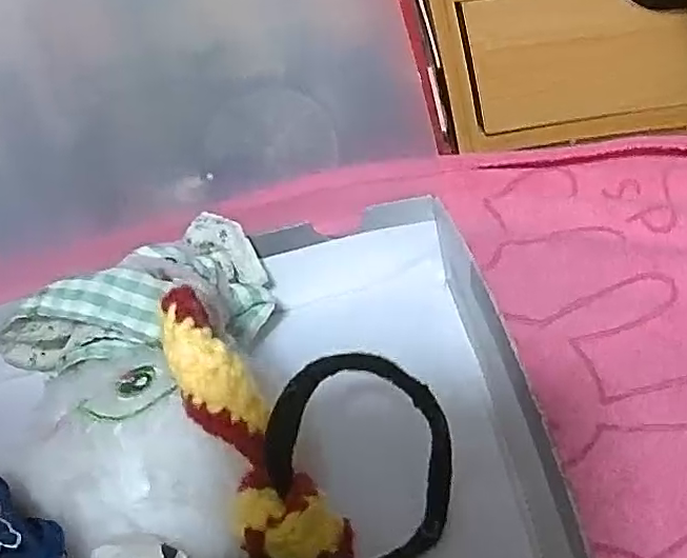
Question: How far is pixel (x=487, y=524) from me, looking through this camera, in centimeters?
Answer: 19

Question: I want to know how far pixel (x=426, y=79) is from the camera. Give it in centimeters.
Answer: 37

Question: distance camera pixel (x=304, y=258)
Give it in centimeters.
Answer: 28

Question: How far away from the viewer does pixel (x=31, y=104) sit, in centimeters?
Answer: 36

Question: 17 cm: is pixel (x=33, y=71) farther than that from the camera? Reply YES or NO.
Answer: YES

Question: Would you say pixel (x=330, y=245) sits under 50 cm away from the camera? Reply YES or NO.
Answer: YES

